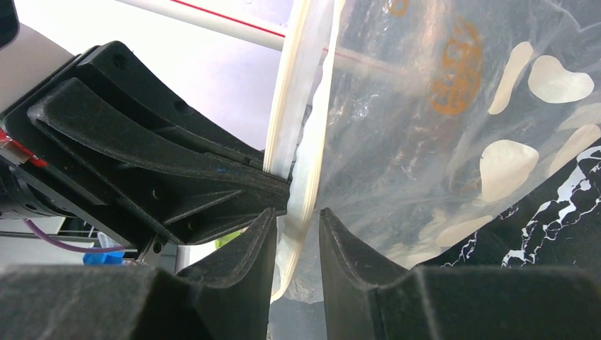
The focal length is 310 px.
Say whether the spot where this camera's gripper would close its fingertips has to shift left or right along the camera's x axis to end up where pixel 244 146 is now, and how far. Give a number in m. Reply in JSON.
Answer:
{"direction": "left", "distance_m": 0.021}

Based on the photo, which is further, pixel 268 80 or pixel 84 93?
pixel 268 80

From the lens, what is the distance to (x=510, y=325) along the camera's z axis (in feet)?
0.097

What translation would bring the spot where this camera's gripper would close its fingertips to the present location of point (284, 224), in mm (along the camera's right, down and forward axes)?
(-1, 9, 11)

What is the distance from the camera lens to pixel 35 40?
0.436 ft

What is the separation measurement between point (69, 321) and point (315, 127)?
4.42 inches

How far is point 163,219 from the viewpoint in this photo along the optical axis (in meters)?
0.160

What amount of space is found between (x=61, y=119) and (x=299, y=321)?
654 mm

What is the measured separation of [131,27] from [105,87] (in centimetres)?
62.8

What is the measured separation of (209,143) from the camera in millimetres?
151

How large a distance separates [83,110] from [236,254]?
0.091 m

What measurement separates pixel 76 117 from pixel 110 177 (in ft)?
0.098

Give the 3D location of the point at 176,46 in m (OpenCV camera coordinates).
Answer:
(-0.277, -0.281, 0.677)

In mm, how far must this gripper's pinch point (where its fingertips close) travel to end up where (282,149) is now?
29

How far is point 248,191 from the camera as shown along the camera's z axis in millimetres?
151

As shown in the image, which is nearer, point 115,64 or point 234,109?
point 115,64

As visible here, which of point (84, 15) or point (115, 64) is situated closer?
point (115, 64)

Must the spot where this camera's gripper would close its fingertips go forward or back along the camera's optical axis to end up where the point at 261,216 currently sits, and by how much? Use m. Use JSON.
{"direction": "back", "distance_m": 0.021}

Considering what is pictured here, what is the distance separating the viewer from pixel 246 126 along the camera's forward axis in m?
0.830

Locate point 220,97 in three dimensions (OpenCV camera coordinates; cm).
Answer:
(-20.3, -19.0, 76.8)

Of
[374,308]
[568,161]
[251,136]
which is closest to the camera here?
[374,308]

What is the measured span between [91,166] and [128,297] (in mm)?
123

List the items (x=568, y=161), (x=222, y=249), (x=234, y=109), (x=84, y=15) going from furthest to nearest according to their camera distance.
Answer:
(x=234, y=109)
(x=84, y=15)
(x=568, y=161)
(x=222, y=249)

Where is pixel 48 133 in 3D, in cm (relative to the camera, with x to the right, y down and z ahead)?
(-9.8, -1.5, 11.8)

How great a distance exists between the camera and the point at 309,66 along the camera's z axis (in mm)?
122

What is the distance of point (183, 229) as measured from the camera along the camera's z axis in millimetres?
172

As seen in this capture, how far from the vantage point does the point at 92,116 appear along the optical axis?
12.3 centimetres
